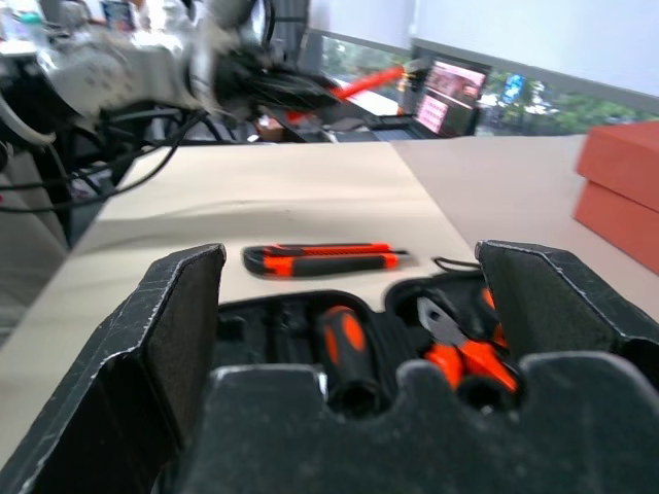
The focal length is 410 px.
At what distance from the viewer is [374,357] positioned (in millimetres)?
251

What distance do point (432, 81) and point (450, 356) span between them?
3.198 ft

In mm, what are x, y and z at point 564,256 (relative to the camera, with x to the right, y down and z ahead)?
(44, 2, 74)

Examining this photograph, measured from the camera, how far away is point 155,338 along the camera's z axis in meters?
0.06

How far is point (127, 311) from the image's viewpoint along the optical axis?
0.06 metres

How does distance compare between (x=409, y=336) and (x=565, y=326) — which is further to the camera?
(x=409, y=336)

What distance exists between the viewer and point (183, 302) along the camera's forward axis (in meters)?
0.07

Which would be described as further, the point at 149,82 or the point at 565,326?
the point at 149,82

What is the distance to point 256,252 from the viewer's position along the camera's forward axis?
14.20 inches

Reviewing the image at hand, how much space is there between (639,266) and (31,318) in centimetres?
52.4

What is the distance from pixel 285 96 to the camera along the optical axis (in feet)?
1.08

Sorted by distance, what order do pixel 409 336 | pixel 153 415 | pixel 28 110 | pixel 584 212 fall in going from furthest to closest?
1. pixel 584 212
2. pixel 28 110
3. pixel 409 336
4. pixel 153 415

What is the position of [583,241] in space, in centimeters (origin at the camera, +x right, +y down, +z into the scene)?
(26.6, -0.4, 41.9)

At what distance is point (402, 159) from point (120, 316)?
1.924 ft

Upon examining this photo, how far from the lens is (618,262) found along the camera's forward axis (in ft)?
1.26

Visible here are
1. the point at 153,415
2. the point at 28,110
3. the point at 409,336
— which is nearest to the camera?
the point at 153,415

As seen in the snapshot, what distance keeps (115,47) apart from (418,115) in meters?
0.89

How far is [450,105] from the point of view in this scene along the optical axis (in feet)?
3.13

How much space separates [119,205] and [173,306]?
44.7 centimetres

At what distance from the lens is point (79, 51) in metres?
0.31

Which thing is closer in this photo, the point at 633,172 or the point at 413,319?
the point at 413,319

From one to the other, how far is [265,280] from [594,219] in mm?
334

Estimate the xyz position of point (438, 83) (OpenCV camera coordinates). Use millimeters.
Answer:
(286, -412, 1036)
